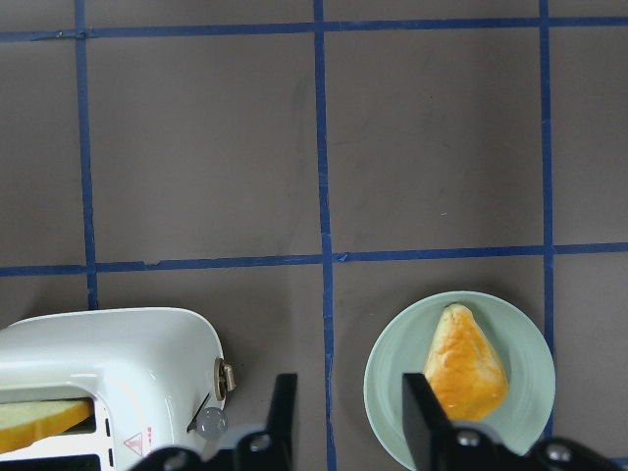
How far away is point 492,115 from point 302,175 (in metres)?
0.21

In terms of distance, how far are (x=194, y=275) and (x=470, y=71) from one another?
1.175ft

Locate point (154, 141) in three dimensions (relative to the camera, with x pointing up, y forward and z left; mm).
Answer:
(93, 466, 170)

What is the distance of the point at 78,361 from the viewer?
320mm

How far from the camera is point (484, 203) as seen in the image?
48.0 cm

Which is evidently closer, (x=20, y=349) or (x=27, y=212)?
(x=20, y=349)

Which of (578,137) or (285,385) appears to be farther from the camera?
(578,137)

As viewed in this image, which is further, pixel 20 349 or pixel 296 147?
pixel 296 147

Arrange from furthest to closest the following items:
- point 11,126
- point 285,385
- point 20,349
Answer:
point 11,126 > point 20,349 > point 285,385

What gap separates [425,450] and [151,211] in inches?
16.02

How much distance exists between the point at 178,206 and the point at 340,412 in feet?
0.91

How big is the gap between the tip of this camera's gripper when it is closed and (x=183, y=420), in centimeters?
21.8

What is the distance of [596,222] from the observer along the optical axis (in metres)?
0.48

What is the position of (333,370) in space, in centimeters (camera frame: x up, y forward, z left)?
(-14.7, 48.3, -1.4)

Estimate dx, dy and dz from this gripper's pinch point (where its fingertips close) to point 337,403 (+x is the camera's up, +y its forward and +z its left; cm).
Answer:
(-12.3, 32.6, -0.8)

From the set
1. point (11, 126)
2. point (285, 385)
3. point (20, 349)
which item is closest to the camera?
point (285, 385)

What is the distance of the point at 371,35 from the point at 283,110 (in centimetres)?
11.9

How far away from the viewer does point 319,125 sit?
0.47m

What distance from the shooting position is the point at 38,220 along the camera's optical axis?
46.6 centimetres

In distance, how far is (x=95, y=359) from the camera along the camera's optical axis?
1.054ft

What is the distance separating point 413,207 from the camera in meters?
0.48

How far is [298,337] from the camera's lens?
481 millimetres

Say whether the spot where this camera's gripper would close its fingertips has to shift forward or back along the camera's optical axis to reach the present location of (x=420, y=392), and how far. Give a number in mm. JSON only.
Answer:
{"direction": "back", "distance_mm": 19}

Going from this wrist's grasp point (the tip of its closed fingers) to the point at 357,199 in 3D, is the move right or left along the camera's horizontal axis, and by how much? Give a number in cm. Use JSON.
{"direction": "right", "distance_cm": 2.9}

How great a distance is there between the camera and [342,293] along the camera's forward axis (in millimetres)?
480

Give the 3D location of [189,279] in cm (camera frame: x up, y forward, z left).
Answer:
(-4.9, 47.4, 13.6)

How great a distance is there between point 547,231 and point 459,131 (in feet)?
0.47
